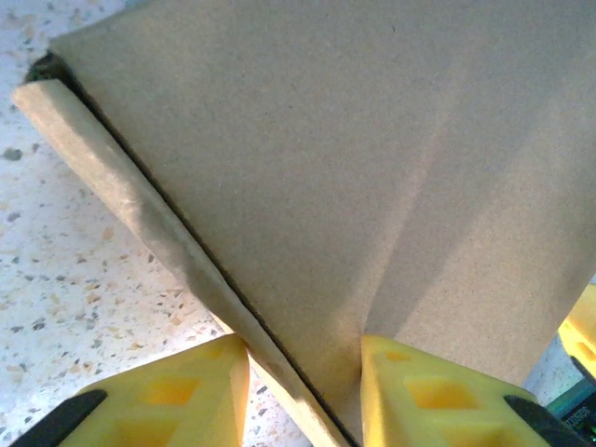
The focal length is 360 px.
Q: How far does the camera sit from the spot at (106,178) in centimetres? Digits only.
A: 7.7
Q: From the spot at (211,304), how far is the spot at (107,372) in centimetres? Digits only.
A: 4.9
Q: Tell me if the spot at (107,372) is nearer to the camera than 8 cm.
A: No.
Q: How far is the spot at (60,23) from me, looking through this camera in centimetres? Digits only.
A: 9.6
